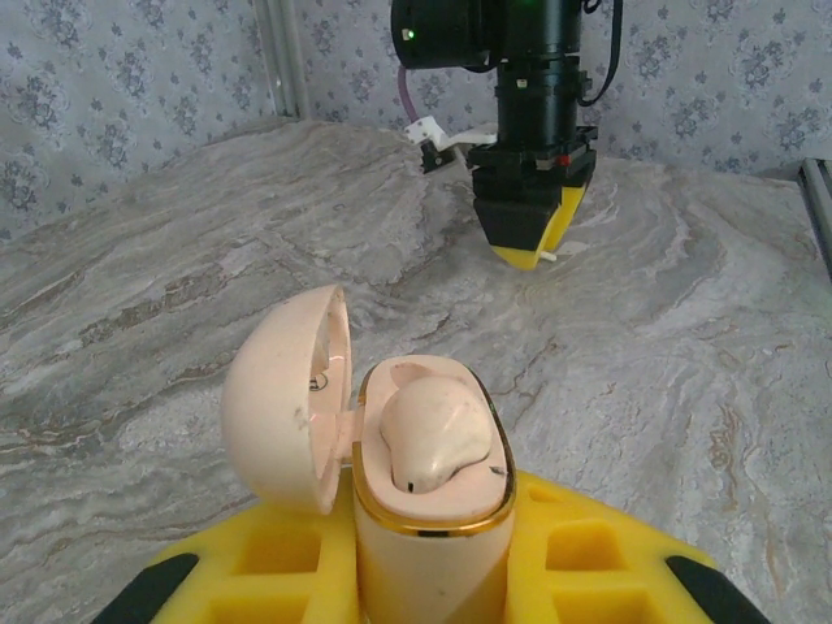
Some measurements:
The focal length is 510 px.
> Which is horizontally closer to the image's left edge, the pale beige earbud at <437, 432> or the lid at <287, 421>?
the lid
> A speaker who always confuses left and right asks for 'the right one' of the pale beige earbud at <437, 432> and the lid in this picture. Which do they actually want, the lid or the pale beige earbud at <437, 432>?
the lid
